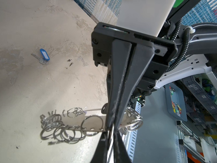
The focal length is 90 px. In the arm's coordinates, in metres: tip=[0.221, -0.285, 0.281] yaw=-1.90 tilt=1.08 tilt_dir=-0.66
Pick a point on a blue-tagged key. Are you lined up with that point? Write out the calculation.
Blue-tagged key: pixel (44, 55)
Where the gripper would land if it went straight down: (65, 134)
Offset right in the picture ≈ -0.126 m
Offset up in the picture ≈ 0.239 m
Picture right, in the arm's axes = (cos(yaw), sin(yaw)) = (cos(-1.90), sin(-1.90)) = (-0.323, -0.946)
Picture up, in the arm's axes = (-sin(yaw), cos(yaw)) = (0.946, -0.323)
Move = offset right · picture right + offset up · picture up = -0.126 · (-0.323, -0.946) + 0.239 · (0.946, -0.323) = (0.267, 0.042) m
Target = tip + move = (0.221, -0.285) + (0.267, 0.042) = (0.488, -0.243) m
Length of the move = √(0.267² + 0.042²) = 0.270 m
Lined up (within 0.02 m)? 0.270 ≥ 0.02, so no
